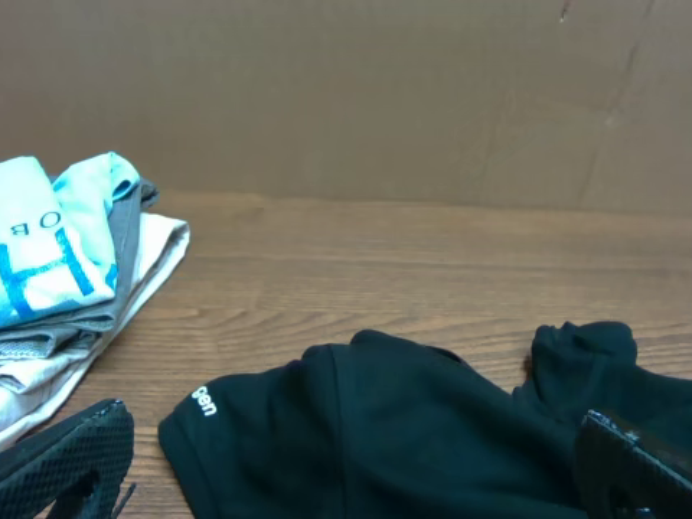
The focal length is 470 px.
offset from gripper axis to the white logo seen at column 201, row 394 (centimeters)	9.3 left, 12.2 down
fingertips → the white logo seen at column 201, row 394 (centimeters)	21.0
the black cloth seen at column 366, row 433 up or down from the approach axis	down
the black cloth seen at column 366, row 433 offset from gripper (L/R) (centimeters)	0.5 right
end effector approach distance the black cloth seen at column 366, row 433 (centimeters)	8.5
